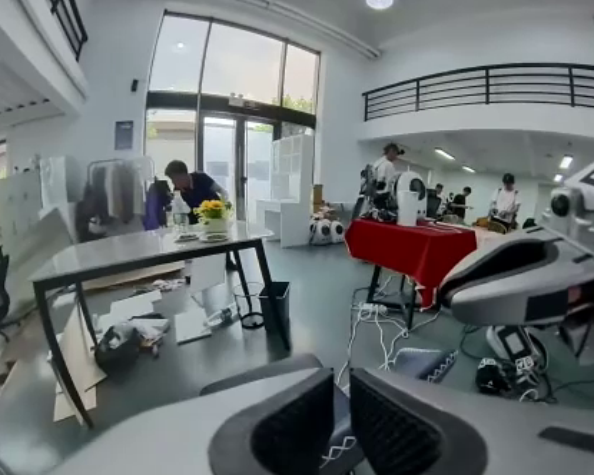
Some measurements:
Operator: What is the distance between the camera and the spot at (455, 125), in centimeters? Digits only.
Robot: 324.9
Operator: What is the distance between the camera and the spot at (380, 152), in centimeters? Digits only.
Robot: 595.2
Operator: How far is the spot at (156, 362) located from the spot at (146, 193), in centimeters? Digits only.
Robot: 292.8
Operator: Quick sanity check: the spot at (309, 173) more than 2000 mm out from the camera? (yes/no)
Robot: Yes
